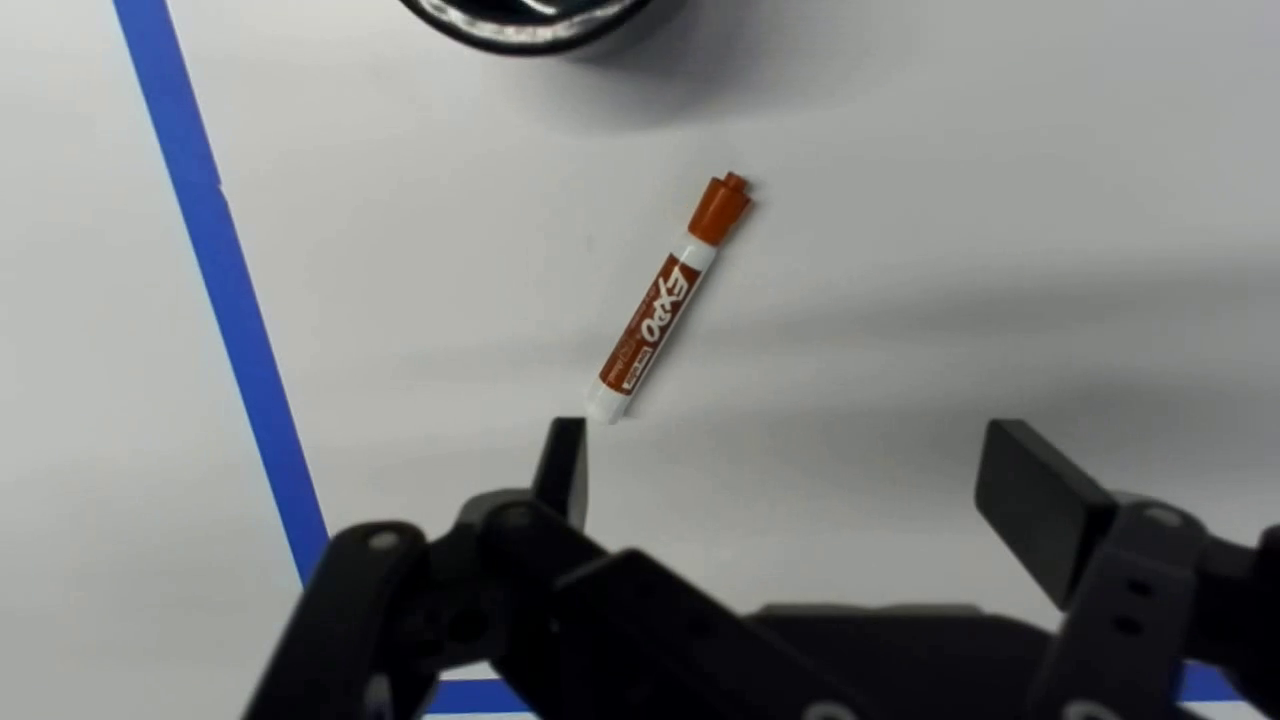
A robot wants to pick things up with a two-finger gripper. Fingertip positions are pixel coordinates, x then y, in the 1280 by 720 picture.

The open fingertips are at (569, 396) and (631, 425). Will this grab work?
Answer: No

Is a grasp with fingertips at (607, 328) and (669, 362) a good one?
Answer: Yes

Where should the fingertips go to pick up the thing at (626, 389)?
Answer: [[622, 281], [702, 324]]

